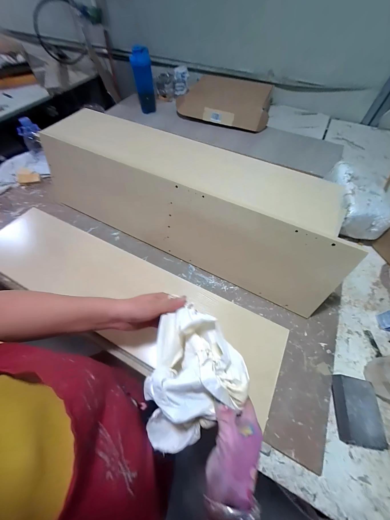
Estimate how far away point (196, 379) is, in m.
0.247
